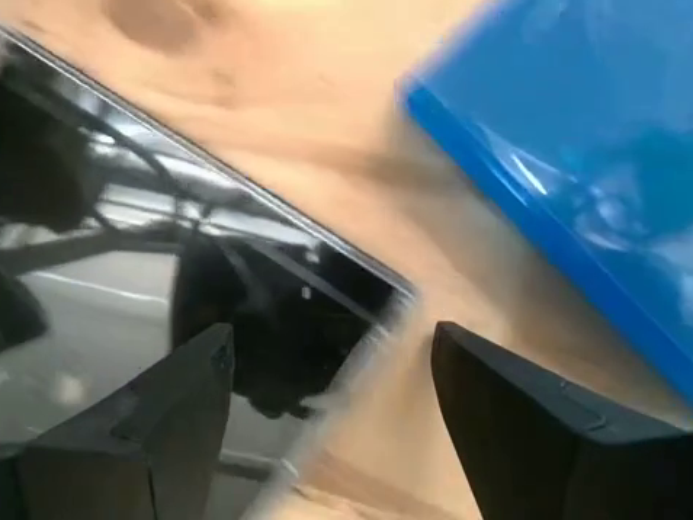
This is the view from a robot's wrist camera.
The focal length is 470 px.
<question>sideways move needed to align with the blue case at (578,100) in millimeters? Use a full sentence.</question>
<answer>Measured left/right from the fingertips, the blue case sits 48 millimetres to the right.</answer>
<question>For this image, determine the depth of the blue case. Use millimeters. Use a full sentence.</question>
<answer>From where the picture was taken, the blue case is about 94 millimetres away.</answer>
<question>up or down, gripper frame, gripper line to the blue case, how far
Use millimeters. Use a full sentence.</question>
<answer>In tool coordinates, the vertical delta from the gripper's pointing axis to the blue case is 53 millimetres up.</answer>
